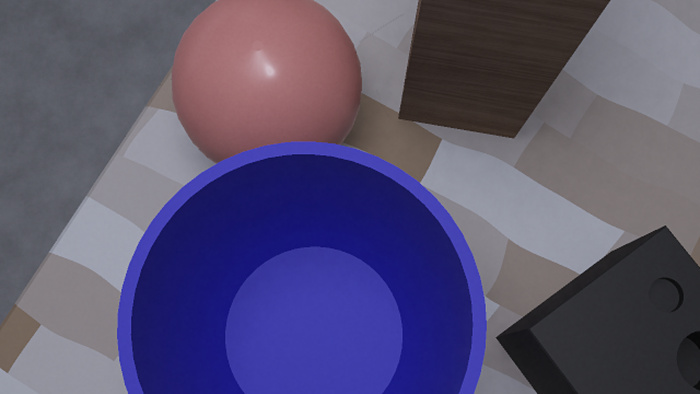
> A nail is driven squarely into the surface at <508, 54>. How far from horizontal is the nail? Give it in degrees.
Roughly 0°
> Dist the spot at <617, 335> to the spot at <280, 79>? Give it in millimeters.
Roughly 130 mm
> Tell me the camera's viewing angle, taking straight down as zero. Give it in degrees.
Roughly 13°
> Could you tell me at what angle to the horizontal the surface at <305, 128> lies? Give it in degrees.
Roughly 53°
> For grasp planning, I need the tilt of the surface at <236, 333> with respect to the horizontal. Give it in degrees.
Roughly 0°
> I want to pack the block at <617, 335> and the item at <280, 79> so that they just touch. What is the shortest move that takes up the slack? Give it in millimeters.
Roughly 87 mm
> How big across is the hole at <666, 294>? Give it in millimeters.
Roughly 11 mm
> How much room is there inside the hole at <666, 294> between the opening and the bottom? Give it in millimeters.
Roughly 3 mm
